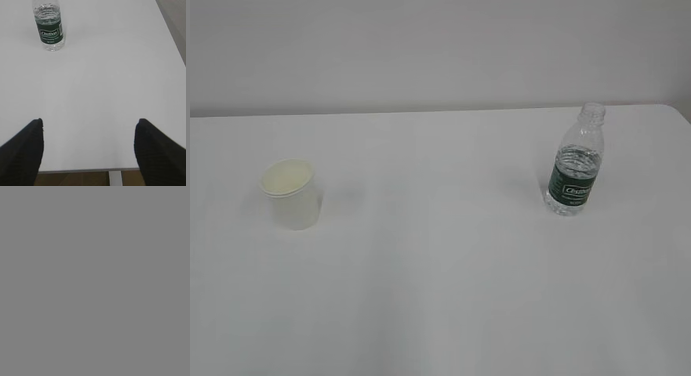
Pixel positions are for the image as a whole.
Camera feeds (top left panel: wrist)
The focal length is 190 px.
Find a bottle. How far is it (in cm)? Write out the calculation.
Location: (49, 26)
Edges: (36, 26), (61, 22)
Size in the image = sqrt((61 - 36)^2 + (26 - 22)^2) = 25 px
Physical size: about 5.4 cm
Distance from the camera = focal length * physical size / size in the image = 190 * 5.4 / 25 = 41.0 cm
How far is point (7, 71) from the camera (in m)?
0.421
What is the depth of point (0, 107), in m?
0.367
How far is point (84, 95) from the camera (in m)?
0.384
